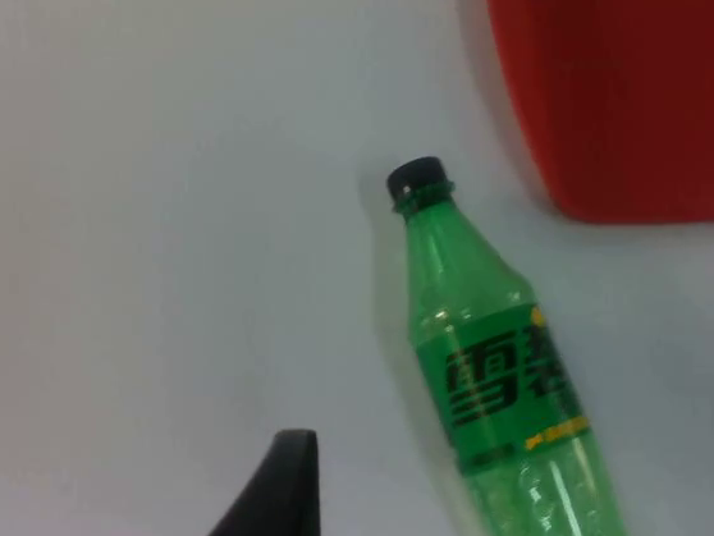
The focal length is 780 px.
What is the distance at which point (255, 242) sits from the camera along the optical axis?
39.4cm

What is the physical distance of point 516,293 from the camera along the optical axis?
353 millimetres

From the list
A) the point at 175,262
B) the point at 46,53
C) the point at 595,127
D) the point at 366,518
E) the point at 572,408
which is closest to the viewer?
the point at 572,408

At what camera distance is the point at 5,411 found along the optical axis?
0.347 metres

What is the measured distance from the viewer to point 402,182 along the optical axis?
0.379 metres

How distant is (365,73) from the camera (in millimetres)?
438

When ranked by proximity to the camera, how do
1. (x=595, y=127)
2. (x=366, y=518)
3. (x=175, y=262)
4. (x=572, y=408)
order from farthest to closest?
(x=595, y=127) → (x=175, y=262) → (x=366, y=518) → (x=572, y=408)

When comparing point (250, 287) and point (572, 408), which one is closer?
point (572, 408)

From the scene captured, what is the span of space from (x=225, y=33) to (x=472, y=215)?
168 mm

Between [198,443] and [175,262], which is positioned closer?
[198,443]

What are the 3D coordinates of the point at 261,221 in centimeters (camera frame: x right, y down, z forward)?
(-4.9, -2.3, 39.8)

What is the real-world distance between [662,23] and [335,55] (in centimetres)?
20.2

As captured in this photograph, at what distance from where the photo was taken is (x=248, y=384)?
37.0cm

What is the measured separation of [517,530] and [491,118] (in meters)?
0.223

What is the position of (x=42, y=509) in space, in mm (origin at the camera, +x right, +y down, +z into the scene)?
(-135, 104, 337)

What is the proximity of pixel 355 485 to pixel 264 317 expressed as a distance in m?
0.090

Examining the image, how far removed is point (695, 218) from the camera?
0.435 m

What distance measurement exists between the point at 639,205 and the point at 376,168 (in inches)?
5.68

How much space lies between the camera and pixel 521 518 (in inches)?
12.91

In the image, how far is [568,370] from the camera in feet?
1.316

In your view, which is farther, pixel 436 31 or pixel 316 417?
pixel 436 31

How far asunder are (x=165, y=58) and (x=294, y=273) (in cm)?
13.8

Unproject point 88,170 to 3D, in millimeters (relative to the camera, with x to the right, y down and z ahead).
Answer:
(-134, -49, 391)
